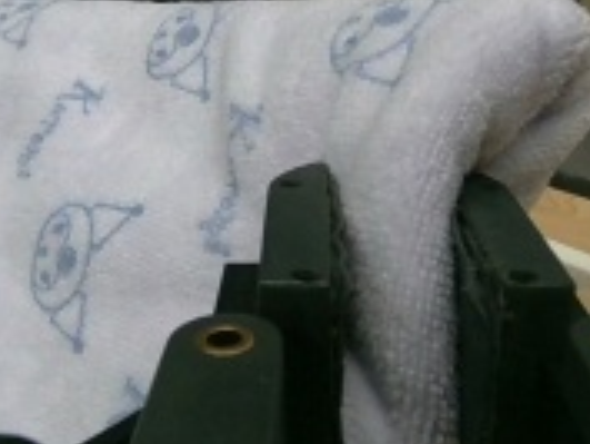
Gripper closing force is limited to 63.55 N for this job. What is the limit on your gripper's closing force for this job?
The closing force is limited to 63.55 N.

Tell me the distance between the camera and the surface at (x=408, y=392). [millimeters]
86 millimeters

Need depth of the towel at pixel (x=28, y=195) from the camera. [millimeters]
144 millimeters

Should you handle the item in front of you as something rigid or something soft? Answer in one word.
Soft

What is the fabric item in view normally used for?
It is normally used for drying or wiping things.

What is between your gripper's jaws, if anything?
A fold of white towel

